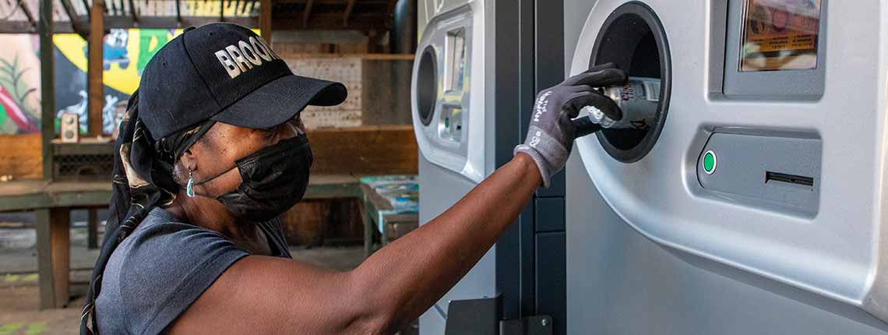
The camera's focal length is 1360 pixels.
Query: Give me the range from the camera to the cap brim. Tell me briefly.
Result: 172 centimeters.
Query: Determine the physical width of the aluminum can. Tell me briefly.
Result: Around 5 centimeters, I'd say.
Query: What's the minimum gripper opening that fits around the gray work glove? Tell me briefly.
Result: Approximately 10 centimeters.
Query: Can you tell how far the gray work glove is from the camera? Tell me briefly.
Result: I'd say 157 centimeters.
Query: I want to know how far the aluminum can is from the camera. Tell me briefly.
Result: The aluminum can sits about 156 centimeters away.
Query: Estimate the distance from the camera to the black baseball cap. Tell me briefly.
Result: I'd say 172 centimeters.
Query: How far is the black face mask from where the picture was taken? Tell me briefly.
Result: Depth: 175 centimeters.
